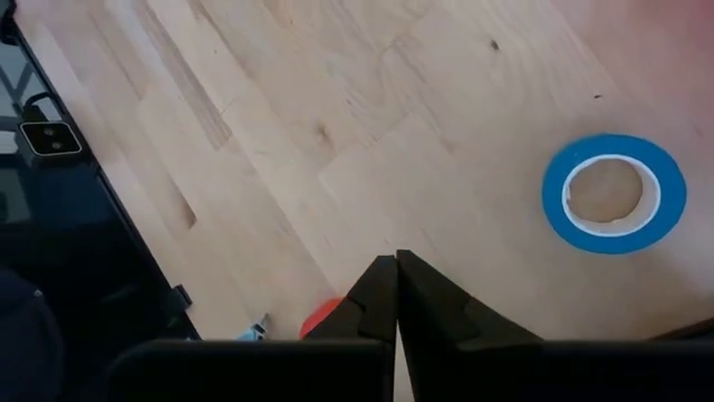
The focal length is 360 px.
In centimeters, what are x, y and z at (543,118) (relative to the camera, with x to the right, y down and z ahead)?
(10.8, -4.9, 20.7)

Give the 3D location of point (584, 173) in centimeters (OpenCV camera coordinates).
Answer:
(12.9, -1.7, 20.2)

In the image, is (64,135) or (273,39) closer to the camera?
(273,39)

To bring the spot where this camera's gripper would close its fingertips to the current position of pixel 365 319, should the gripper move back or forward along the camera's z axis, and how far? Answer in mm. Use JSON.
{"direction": "back", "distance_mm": 46}

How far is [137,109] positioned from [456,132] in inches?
12.67

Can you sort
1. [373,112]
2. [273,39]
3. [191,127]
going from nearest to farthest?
[373,112] < [273,39] < [191,127]

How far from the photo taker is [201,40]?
0.311 m

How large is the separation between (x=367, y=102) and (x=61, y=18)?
38.5 cm

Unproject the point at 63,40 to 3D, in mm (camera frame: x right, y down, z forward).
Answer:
(-330, -182, 399)

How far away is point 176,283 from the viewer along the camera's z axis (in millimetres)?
385

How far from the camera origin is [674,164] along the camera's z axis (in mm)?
168

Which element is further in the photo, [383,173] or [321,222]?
[321,222]

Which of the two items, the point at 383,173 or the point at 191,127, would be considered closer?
the point at 383,173

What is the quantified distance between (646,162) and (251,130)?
268 mm

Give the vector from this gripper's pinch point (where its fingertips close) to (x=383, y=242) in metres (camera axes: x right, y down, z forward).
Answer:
(0.009, 0.011, 0.158)

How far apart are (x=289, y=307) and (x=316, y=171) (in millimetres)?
127

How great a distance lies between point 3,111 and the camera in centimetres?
40.7

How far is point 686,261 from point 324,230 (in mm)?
225

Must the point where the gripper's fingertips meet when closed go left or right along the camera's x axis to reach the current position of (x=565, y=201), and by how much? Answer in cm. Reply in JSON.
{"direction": "right", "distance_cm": 10.0}

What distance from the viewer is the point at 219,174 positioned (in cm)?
33.0

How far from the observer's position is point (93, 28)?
0.372 metres

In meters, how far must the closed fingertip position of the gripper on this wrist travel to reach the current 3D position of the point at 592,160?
0.137

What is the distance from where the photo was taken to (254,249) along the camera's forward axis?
327 millimetres

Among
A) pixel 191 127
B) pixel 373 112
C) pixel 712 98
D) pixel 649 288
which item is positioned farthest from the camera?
pixel 191 127

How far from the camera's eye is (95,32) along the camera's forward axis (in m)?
0.373

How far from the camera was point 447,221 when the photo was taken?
0.795 feet

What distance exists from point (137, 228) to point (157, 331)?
0.121m
